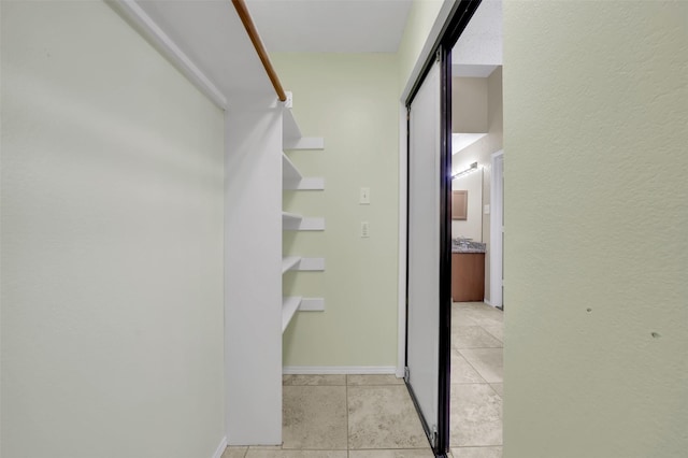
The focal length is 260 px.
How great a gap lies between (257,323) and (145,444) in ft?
1.97

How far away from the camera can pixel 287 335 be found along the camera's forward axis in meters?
2.11

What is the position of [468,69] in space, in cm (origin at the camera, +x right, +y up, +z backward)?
(115, 148, -243)

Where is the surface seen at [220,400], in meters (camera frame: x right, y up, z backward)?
(-0.64, -0.89, -1.35)

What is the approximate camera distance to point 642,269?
0.36 m

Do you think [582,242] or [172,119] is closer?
[582,242]

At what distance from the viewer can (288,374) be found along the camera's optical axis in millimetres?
2068

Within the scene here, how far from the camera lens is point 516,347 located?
2.06ft

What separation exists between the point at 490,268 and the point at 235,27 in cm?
318

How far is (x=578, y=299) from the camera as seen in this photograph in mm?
462

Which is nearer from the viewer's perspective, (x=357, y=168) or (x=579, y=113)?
(x=579, y=113)

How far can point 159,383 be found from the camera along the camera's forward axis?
903 millimetres

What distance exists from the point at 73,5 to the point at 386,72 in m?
1.91

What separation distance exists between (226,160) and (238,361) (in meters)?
1.06

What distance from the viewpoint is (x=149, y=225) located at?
860 mm

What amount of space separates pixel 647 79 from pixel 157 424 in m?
1.46

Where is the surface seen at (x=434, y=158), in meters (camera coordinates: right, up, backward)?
(0.50, 0.39, -1.43)

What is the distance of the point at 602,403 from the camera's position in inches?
16.3

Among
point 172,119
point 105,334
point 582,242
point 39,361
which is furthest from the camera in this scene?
point 172,119

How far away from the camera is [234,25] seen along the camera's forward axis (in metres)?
0.90

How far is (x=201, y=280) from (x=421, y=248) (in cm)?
124

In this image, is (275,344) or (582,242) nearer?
(582,242)

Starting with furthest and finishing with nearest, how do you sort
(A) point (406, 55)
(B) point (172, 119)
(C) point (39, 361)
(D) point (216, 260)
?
1. (A) point (406, 55)
2. (D) point (216, 260)
3. (B) point (172, 119)
4. (C) point (39, 361)
